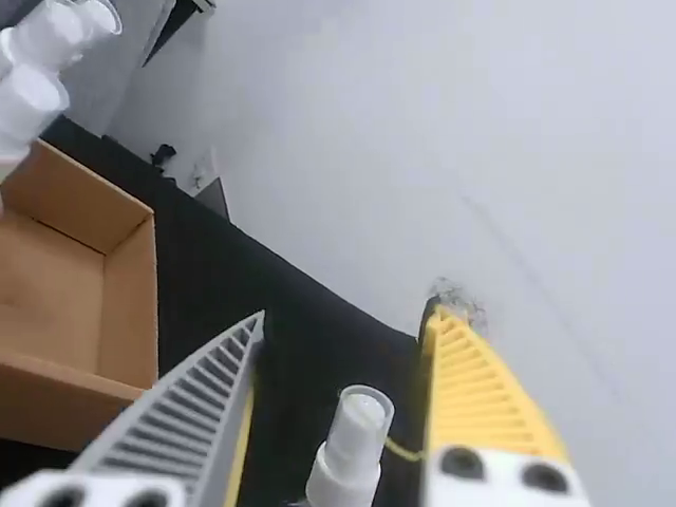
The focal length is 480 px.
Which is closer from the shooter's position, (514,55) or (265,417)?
(265,417)

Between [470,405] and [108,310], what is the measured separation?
0.269 meters

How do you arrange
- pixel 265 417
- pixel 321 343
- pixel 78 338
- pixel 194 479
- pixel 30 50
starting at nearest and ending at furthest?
1. pixel 194 479
2. pixel 30 50
3. pixel 78 338
4. pixel 265 417
5. pixel 321 343

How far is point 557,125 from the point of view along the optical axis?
70.2cm

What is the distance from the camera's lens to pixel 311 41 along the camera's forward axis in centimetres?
104.7

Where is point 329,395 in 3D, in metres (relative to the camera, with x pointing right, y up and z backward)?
(0.004, -0.159, -0.516)

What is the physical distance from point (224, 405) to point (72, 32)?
0.500 feet

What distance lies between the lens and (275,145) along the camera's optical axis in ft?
3.477

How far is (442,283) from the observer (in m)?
0.776

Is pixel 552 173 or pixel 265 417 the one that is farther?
pixel 552 173

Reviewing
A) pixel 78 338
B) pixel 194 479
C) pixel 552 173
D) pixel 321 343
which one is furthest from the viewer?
pixel 552 173

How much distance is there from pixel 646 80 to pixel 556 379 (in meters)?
0.417

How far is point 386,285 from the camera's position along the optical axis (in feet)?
2.760

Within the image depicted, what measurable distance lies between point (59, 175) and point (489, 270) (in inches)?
23.87

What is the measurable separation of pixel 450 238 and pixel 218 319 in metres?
0.457

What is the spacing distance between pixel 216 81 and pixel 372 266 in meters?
0.682

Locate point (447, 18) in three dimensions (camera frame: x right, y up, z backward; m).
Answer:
(0.216, 0.407, -0.857)

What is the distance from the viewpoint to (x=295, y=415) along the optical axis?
0.441m

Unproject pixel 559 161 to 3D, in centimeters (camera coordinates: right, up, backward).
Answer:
(33.4, 12.4, -69.0)

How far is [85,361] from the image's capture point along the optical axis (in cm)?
28.6

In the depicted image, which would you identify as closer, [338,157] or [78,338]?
[78,338]

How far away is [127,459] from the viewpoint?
0.077 metres

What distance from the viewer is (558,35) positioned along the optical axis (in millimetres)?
727
